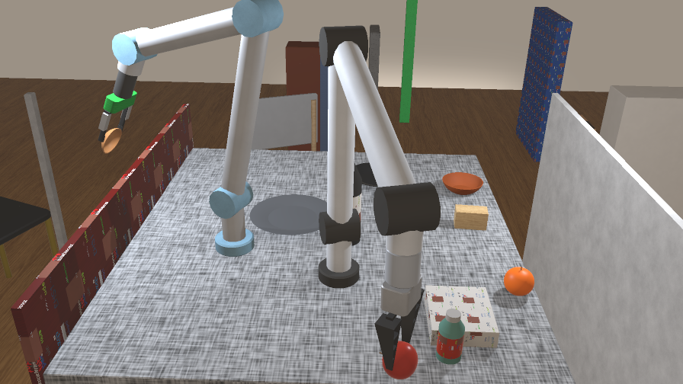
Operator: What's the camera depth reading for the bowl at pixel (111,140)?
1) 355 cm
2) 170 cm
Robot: 2) 170 cm
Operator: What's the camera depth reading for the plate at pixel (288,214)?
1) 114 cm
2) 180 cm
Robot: 2) 180 cm
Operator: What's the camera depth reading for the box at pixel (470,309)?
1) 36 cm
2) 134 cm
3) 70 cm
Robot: 2) 134 cm
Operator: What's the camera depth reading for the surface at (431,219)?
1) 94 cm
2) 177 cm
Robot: 1) 94 cm
